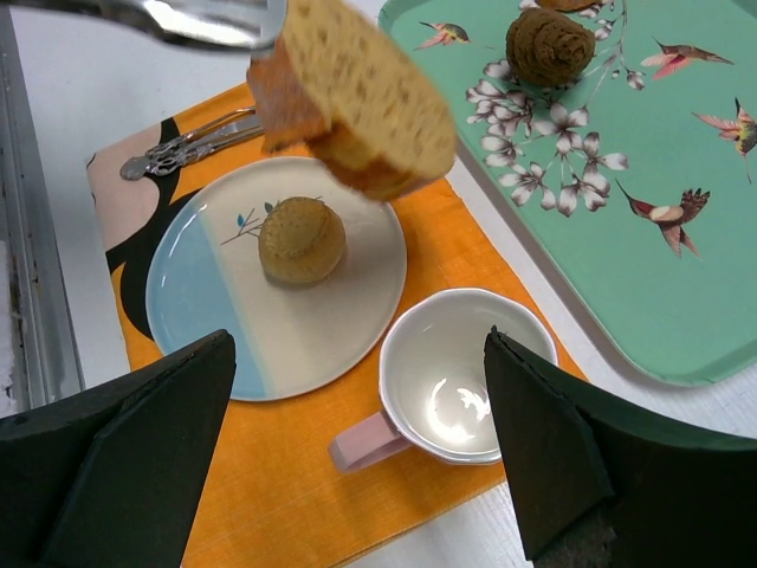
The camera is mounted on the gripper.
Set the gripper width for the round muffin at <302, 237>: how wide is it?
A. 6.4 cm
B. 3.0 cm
A
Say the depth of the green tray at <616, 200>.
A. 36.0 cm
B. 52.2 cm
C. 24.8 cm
A
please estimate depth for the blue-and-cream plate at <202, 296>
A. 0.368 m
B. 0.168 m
A
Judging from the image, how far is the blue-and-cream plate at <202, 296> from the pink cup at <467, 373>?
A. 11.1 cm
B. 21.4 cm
B
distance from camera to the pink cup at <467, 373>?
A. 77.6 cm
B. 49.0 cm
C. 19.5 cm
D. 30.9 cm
D
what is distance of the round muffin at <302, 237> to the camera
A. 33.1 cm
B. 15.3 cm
A
